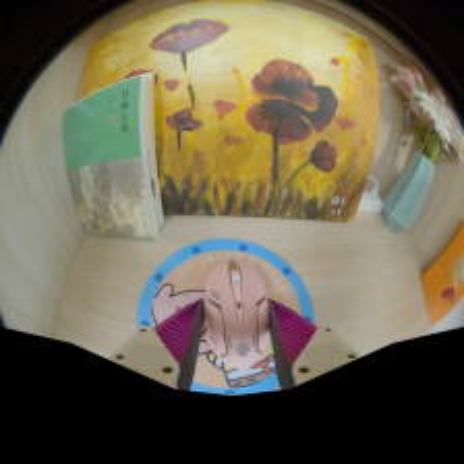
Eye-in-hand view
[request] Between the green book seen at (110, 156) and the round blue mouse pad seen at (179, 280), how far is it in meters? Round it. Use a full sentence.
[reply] The segment joining the round blue mouse pad seen at (179, 280) and the green book seen at (110, 156) has a length of 0.19 m.
